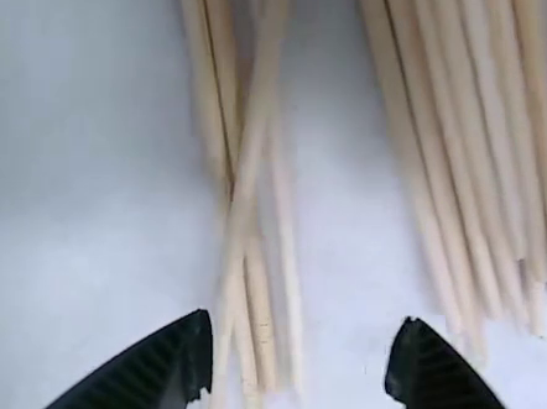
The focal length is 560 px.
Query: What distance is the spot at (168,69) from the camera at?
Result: 142 mm
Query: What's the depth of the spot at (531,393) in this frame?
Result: 185 mm
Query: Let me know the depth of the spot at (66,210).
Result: 148 mm
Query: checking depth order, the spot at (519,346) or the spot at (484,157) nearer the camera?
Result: The spot at (484,157)
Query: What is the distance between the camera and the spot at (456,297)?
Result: 170 mm
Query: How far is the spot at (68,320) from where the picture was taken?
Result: 157 mm
